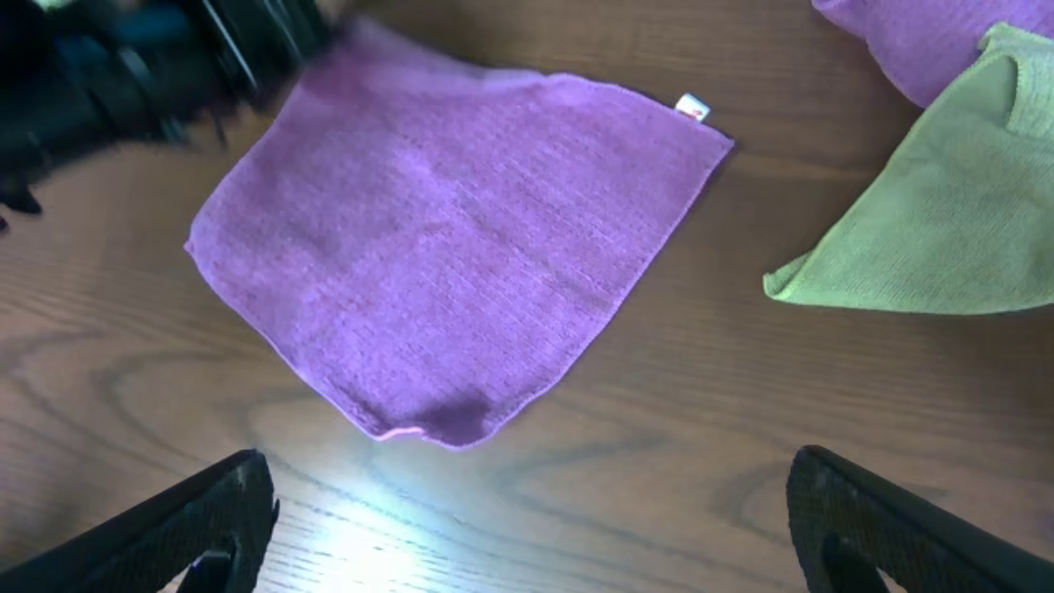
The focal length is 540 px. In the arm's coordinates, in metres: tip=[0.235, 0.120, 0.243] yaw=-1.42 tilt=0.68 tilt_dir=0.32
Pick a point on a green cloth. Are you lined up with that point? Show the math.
Green cloth: at (939, 246)
Spot straight below the gripper: (577, 443)
Gap right in the image ≈ 0.220 m
Gap up in the image ≈ 0.117 m
Image right, in the arm's axes = (cos(yaw), sin(yaw)) = (cos(-1.42), sin(-1.42)) = (0.150, -0.989)
Image up, in the arm's axes = (-sin(yaw), cos(yaw)) = (0.989, 0.150)
Move = gap right * image right + gap up * image up = 0.220 * (0.150, -0.989) + 0.117 * (0.989, 0.150) = (0.149, -0.200) m
Target = tip + move = (0.235, 0.120) + (0.149, -0.200) = (0.384, -0.080) m
Distance to move = sqrt(0.149^2 + (-0.200)^2) = 0.249 m
Lined up (within 0.02 m)? 0.249 >= 0.02, so no
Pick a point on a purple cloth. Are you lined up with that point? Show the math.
Purple cloth: at (430, 233)
Spot straight below the gripper: (577, 443)
Gap right in the image ≈ -0.102 m
Gap up in the image ≈ 0.143 m
Image right, in the arm's axes = (cos(yaw), sin(yaw)) = (cos(-1.42), sin(-1.42)) = (0.150, -0.989)
Image up, in the arm's axes = (-sin(yaw), cos(yaw)) = (0.989, 0.150)
Move = gap right * image right + gap up * image up = -0.102 * (0.150, -0.989) + 0.143 * (0.989, 0.150) = (0.126, 0.122) m
Target = tip + move = (0.235, 0.120) + (0.126, 0.122) = (0.361, 0.242) m
Distance to move = sqrt(0.126^2 + 0.122^2) = 0.175 m
Lined up (within 0.02 m)? 0.175 >= 0.02, so no
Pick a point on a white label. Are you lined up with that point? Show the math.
White label: at (694, 107)
Spot straight below the gripper: (577, 443)
Gap right in the image ≈ 0.085 m
Gap up in the image ≈ 0.229 m
Image right, in the arm's axes = (cos(yaw), sin(yaw)) = (cos(-1.42), sin(-1.42)) = (0.150, -0.989)
Image up, in the arm's axes = (-sin(yaw), cos(yaw)) = (0.989, 0.150)
Move = gap right * image right + gap up * image up = 0.085 * (0.150, -0.989) + 0.229 * (0.989, 0.150) = (0.239, -0.050) m
Target = tip + move = (0.235, 0.120) + (0.239, -0.050) = (0.474, 0.070) m
Distance to move = sqrt(0.239^2 + (-0.050)^2) = 0.244 m
Lined up (within 0.02 m)? 0.244 >= 0.02, so no
